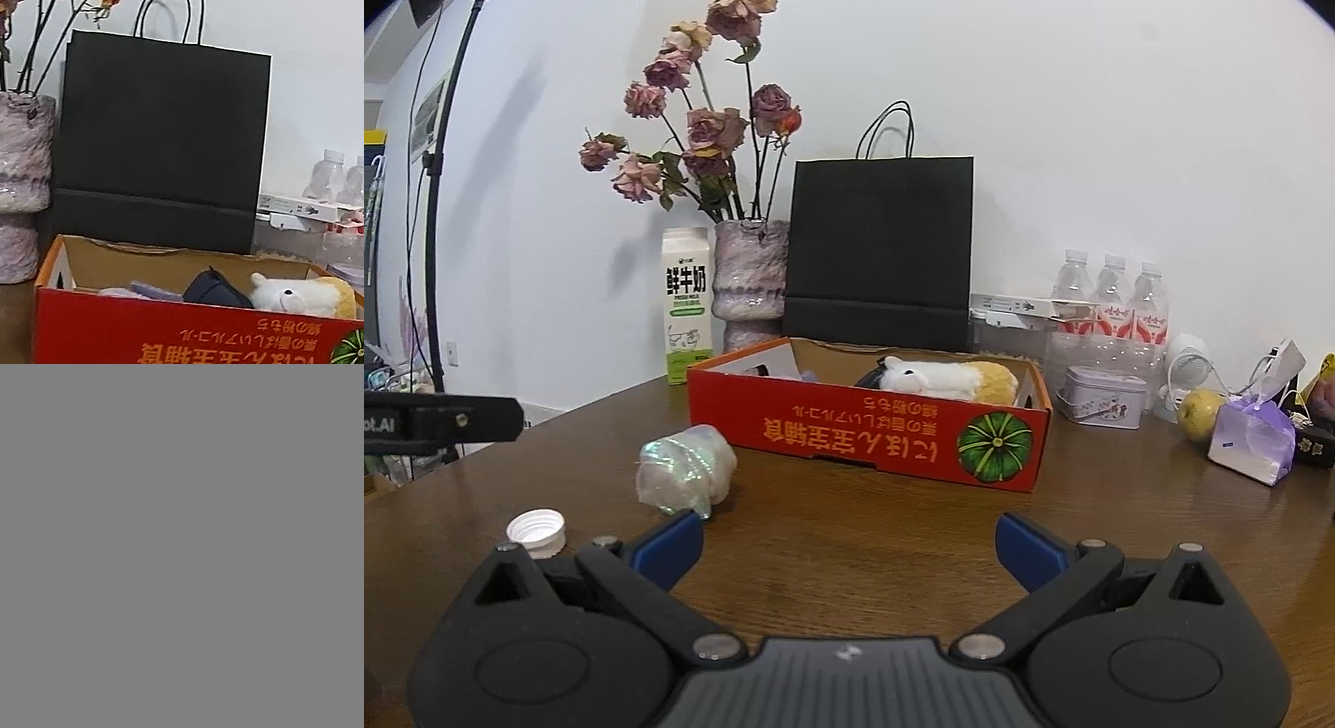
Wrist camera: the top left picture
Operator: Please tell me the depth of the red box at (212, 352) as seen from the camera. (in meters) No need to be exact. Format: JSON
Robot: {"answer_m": 0.40}
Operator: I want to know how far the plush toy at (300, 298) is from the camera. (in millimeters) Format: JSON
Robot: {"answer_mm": 428}
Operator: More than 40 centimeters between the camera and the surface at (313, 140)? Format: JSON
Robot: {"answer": true}
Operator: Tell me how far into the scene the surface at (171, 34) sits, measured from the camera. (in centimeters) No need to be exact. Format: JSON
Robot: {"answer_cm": 74}
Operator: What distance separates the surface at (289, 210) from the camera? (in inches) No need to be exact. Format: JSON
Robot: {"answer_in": 26}
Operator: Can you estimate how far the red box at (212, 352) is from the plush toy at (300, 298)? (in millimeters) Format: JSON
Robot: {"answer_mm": 92}
